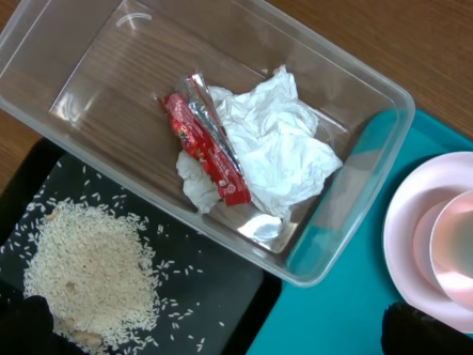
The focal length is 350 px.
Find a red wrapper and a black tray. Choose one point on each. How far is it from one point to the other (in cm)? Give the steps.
Red wrapper: pixel (188, 103), depth ≈ 32.2 cm
Black tray: pixel (209, 288), depth ≈ 36.2 cm
Offset in the image plane ≈ 18.3 cm
Depth offset = 36.2 - 32.2 = 4.0 cm
Straight-line distance = sqrt(offset in the image plane^2 + depth offset^2) = sqrt(18.3^2 + 4.0^2) = 18.7 cm
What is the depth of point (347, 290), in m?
0.370
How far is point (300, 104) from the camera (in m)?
0.345
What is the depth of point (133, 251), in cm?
35.8
